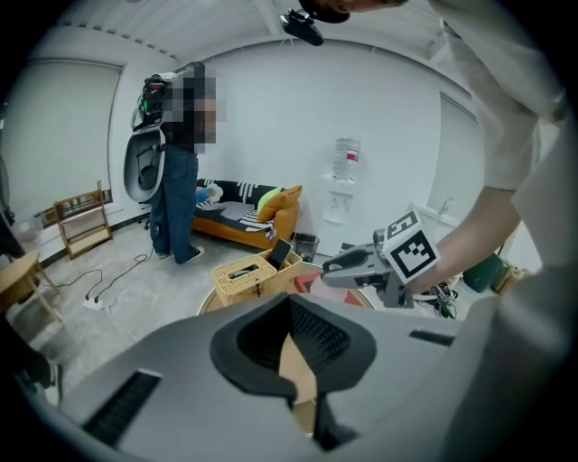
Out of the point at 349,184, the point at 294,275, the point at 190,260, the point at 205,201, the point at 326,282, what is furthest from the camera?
the point at 205,201

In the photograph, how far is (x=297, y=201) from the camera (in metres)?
1.63

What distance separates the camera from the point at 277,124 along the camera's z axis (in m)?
1.47

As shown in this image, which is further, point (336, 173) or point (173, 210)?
point (336, 173)

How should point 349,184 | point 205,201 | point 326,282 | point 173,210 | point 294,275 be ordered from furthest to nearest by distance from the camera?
point 205,201
point 349,184
point 173,210
point 294,275
point 326,282

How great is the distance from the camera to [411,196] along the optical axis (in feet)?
4.64

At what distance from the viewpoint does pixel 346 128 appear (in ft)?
4.38

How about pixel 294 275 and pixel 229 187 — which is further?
pixel 229 187

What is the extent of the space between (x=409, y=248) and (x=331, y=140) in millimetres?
1714

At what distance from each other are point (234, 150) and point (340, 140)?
1.40 meters

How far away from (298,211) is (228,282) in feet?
4.86

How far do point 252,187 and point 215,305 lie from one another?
1622 millimetres

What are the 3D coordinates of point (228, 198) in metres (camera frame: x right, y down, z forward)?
(-0.839, -0.419, 1.809)

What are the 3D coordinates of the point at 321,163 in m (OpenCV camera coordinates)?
(0.400, -0.795, 1.547)

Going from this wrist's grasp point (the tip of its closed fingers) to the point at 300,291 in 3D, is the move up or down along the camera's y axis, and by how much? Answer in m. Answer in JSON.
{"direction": "down", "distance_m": 0.178}

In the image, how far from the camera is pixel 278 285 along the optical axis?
1.447ft

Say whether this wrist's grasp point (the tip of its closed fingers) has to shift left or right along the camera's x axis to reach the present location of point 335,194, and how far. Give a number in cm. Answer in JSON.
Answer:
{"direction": "right", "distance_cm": 48.8}

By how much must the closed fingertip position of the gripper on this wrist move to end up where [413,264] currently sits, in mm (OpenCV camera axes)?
(161, -4, 32)

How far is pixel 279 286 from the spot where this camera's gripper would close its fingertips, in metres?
0.37

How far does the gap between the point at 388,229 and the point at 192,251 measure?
4.808 feet

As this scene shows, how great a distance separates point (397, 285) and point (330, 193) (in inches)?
51.97

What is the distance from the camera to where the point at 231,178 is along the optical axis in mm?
1839

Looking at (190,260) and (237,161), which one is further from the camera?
(237,161)

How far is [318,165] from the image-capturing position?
156.1 cm

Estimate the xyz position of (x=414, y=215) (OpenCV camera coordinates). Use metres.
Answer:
(0.194, -0.020, 0.164)

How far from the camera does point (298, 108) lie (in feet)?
4.42

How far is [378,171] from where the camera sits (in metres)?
1.43
